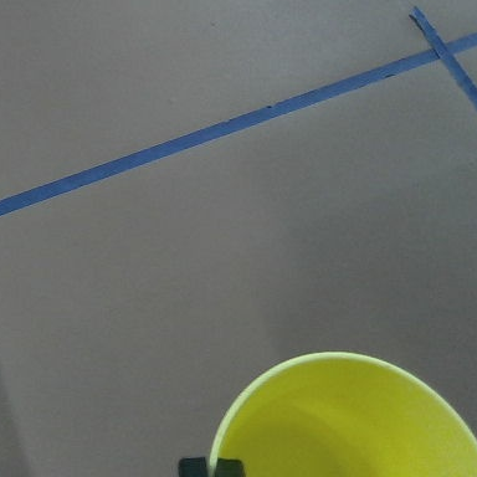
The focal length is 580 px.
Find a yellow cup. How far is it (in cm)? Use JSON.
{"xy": [326, 414], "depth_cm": 22.7}
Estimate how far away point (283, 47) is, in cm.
40.5
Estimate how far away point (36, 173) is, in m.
0.363
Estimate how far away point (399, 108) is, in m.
0.387
